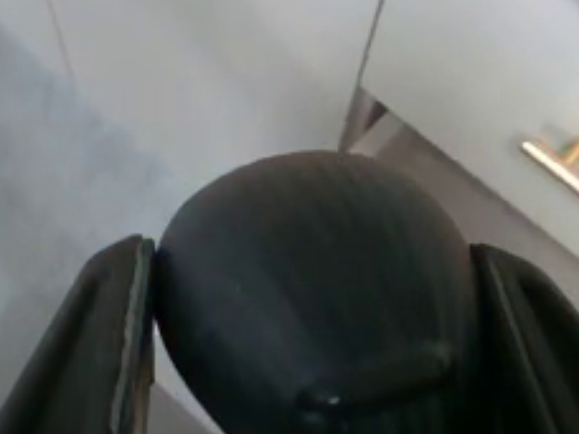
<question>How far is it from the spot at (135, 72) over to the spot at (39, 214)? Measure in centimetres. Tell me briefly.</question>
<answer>Roughly 38.6 centimetres.</answer>
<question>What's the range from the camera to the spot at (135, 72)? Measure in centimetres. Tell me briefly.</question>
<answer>Estimated at 87.5 centimetres.</answer>
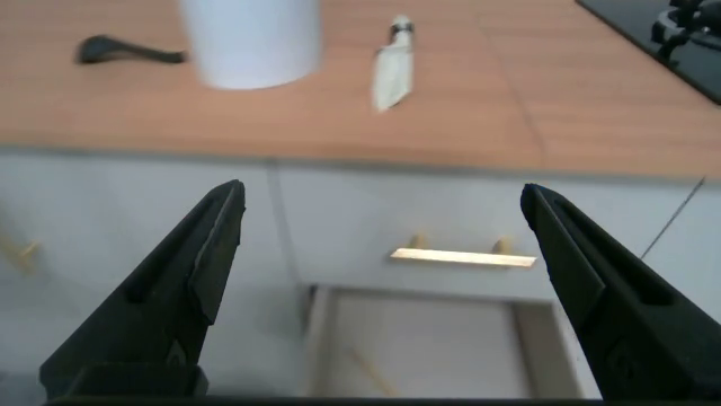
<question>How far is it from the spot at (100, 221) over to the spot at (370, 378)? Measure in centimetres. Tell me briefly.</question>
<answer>Roughly 42.3 centimetres.</answer>
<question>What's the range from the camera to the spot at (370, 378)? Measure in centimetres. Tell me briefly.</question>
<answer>Estimated at 55.2 centimetres.</answer>
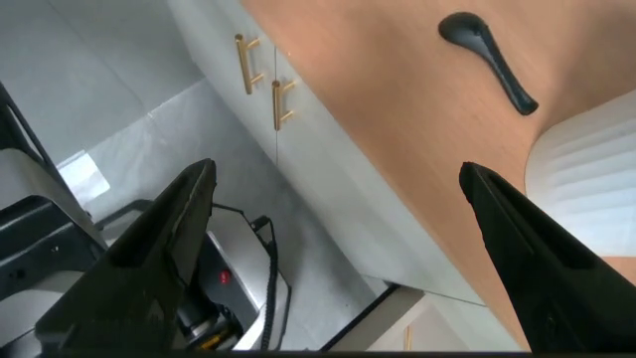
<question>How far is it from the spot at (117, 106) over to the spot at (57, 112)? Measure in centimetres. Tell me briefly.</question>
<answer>Roughly 15.3 centimetres.</answer>
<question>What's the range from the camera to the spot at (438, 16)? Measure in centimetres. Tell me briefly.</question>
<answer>Estimated at 38.1 centimetres.</answer>
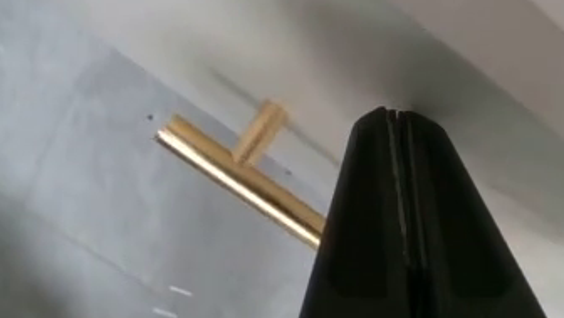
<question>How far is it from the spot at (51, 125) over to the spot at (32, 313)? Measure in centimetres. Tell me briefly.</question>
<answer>Roughly 20.4 centimetres.</answer>
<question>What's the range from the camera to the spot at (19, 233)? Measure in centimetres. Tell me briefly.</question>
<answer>Estimated at 63.0 centimetres.</answer>
